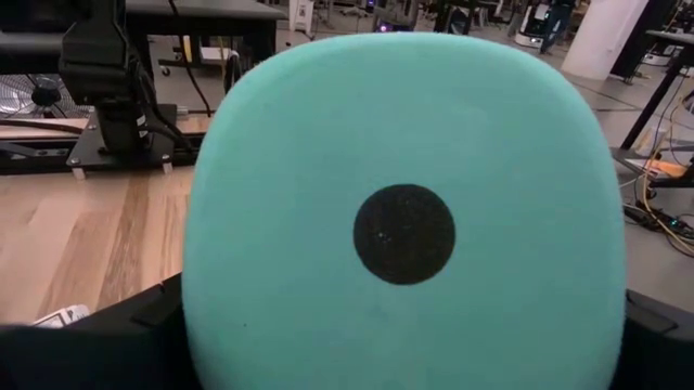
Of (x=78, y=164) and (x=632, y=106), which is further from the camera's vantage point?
(x=632, y=106)

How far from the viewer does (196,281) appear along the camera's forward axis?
6.3 cm

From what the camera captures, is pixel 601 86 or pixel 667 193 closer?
pixel 667 193

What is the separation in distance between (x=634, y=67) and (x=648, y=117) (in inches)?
117.30

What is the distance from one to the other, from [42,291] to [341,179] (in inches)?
15.45

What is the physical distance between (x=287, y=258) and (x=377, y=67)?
3.7 cm

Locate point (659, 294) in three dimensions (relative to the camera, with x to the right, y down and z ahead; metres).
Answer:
(1.535, 0.484, 1.725)

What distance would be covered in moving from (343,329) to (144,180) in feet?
1.674

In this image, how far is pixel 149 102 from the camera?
47.5cm

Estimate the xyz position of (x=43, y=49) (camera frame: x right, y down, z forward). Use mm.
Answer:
(-613, -296, 705)

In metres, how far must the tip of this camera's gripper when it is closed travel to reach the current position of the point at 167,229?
0.376

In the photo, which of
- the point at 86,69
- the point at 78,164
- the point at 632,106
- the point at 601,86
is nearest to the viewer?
the point at 86,69

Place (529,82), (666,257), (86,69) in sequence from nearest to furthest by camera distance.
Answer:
1. (529,82)
2. (86,69)
3. (666,257)

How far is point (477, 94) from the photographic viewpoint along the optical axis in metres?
0.060

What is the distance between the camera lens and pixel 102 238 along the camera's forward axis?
0.385 m

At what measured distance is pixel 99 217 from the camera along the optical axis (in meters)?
0.413

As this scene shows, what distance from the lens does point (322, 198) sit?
6.1 cm

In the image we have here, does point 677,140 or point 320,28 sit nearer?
point 677,140

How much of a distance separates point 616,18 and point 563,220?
6.028 metres

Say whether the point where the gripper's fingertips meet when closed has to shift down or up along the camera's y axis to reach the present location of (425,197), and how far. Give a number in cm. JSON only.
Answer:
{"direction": "up", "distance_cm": 1.8}

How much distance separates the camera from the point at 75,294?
1.065 feet

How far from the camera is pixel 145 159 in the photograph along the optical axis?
1.602ft

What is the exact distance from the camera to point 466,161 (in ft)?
0.197

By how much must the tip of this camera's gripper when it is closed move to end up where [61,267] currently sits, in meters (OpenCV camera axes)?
(-0.295, 0.052, 0.237)

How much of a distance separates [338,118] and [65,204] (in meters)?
0.497

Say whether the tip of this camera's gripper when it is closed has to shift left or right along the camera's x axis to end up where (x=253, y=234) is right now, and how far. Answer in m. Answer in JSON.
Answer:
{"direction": "left", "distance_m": 0.027}

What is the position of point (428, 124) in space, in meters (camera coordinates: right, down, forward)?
(0.014, -0.012, 0.061)
